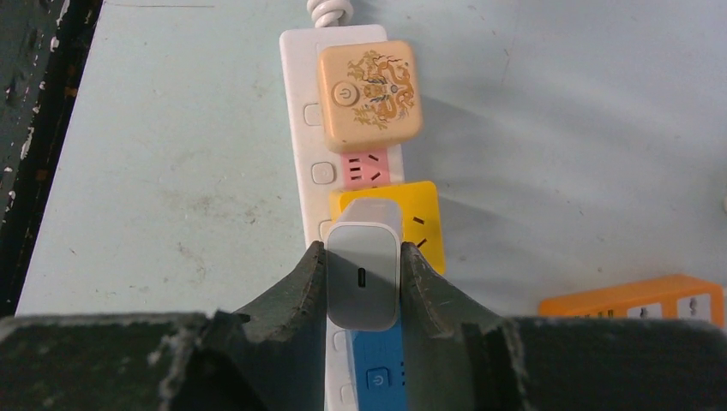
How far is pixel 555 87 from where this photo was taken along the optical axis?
1.053 ft

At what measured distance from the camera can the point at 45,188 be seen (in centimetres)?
26.7

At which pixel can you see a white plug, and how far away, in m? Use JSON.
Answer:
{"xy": [362, 283], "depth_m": 0.132}

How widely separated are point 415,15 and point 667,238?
0.312 m

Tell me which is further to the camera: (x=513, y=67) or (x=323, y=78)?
(x=513, y=67)

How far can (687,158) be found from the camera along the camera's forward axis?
0.345m

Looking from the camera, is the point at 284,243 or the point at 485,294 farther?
the point at 485,294

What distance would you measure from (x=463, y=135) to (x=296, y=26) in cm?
16.0

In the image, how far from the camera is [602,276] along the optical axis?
33.9cm

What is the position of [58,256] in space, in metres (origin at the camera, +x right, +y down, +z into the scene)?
(-0.228, 0.037, 0.271)

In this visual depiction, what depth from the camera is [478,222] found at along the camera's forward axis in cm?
31.7

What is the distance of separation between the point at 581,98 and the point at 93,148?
15.75 inches

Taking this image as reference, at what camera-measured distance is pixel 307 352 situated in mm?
82

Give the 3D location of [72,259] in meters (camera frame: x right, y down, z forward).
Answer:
(-0.219, 0.040, 0.272)

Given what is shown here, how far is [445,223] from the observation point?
31.3 cm

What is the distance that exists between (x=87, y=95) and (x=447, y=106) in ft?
0.901

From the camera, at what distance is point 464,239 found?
0.316 metres

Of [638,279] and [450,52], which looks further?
[638,279]
